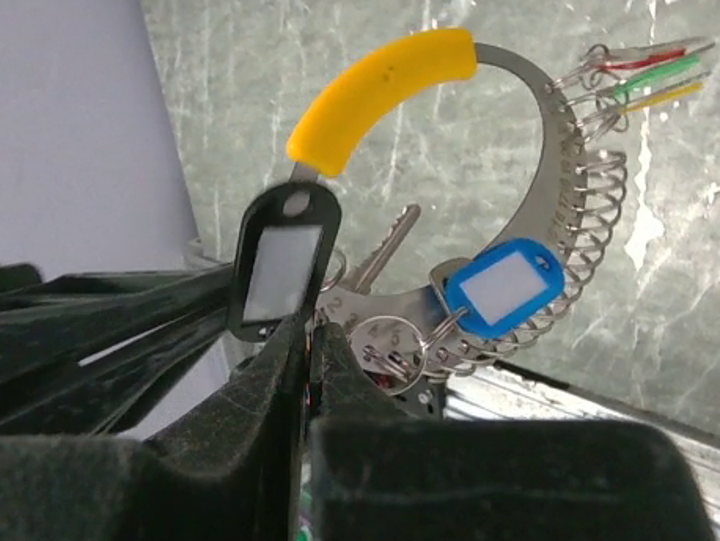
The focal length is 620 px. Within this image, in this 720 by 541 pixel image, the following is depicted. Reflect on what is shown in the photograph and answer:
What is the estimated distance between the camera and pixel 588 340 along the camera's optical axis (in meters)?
0.42

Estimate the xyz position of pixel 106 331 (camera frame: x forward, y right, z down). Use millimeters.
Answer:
(137, -57, 14)

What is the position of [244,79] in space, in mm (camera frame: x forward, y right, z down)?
(556, -106, -174)

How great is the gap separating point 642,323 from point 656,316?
0.01 metres

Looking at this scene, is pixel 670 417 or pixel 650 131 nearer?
pixel 650 131

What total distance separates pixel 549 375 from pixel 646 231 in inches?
5.50

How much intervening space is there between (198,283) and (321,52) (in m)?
0.37

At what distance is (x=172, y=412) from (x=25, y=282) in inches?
26.85

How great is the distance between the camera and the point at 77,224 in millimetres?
666

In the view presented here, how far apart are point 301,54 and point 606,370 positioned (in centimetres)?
33.1

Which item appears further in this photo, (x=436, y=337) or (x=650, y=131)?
(x=650, y=131)

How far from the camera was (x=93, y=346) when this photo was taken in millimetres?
136

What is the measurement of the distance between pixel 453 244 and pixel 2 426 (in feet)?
1.24

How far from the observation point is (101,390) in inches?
5.36

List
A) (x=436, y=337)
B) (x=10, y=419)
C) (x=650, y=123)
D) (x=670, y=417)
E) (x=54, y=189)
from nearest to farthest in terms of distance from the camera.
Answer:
(x=10, y=419)
(x=436, y=337)
(x=650, y=123)
(x=670, y=417)
(x=54, y=189)

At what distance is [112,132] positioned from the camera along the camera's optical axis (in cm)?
67.1

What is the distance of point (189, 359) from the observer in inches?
5.87

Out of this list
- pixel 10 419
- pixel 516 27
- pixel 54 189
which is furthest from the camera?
pixel 54 189

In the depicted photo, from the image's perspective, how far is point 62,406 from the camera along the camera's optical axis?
0.13 m

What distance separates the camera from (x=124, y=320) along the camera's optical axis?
140 mm

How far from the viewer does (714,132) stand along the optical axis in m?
0.32

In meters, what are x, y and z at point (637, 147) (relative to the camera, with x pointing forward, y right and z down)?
(0.347, 0.154, -0.069)

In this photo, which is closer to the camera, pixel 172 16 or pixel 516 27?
pixel 516 27
